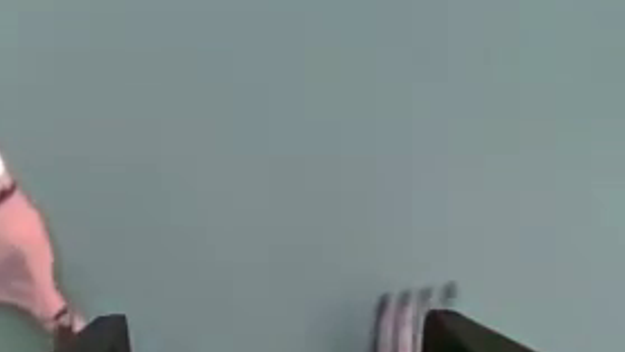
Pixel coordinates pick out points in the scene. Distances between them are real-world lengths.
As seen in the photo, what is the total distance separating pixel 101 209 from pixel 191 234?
22mm

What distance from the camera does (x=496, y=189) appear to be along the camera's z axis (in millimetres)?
212

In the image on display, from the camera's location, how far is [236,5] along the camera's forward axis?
19.2cm

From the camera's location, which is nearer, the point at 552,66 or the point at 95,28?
the point at 95,28

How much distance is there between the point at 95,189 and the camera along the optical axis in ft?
0.55

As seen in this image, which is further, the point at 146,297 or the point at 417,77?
the point at 417,77

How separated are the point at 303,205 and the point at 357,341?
0.122 feet

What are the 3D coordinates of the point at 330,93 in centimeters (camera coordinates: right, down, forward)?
(0.4, -2.1, 19.7)

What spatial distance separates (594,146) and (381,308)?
8.5cm

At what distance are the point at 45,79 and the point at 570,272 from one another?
0.15m

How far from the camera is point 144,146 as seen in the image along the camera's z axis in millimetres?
174

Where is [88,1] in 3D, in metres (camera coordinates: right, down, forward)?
(-0.055, -0.043, 0.176)

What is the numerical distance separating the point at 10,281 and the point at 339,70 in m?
0.10

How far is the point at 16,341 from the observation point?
0.15 metres

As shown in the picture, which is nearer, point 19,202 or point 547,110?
point 19,202

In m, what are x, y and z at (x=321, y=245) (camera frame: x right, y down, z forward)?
(0.002, 0.018, 0.187)

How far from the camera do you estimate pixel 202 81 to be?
18.4cm

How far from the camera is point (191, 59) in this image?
183mm

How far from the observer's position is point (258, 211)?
0.18 meters

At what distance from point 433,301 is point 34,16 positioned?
0.12 metres

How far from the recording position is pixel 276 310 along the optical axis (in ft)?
0.59
